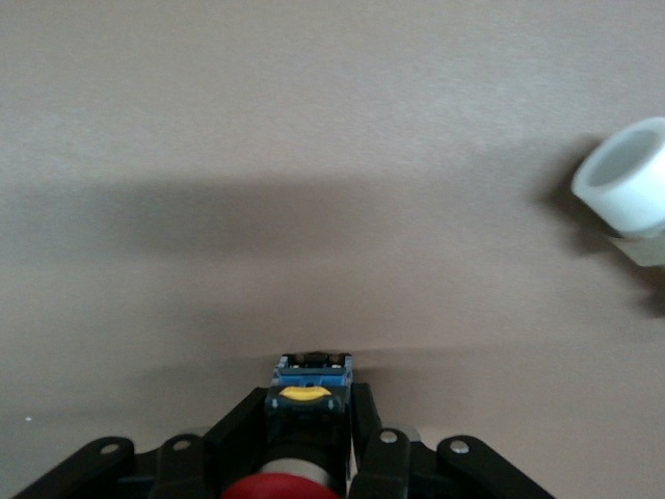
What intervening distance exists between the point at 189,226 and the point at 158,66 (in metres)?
0.062

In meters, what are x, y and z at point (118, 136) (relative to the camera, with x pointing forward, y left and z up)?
(0.157, 0.085, 0.046)

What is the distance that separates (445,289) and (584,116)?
0.287 ft

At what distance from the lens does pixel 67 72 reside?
152 mm

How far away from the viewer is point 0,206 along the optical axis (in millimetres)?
162

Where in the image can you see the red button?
[281,487]

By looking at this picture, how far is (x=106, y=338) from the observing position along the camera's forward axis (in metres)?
0.174

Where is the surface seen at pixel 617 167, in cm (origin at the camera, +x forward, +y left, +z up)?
(14.3, -10.1, 3.1)

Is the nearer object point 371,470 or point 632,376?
point 371,470

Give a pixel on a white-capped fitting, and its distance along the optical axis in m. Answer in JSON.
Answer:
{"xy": [627, 176], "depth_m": 0.136}

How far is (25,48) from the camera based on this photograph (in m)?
0.150

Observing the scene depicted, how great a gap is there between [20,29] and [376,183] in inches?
5.71

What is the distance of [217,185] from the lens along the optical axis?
0.530 ft

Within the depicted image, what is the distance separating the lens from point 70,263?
167 mm

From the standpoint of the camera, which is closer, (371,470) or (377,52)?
(371,470)

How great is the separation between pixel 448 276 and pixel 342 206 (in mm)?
54

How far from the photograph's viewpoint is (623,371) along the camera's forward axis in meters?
0.181

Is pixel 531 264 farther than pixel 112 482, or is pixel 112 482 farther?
pixel 531 264

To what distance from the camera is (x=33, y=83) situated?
0.153 meters
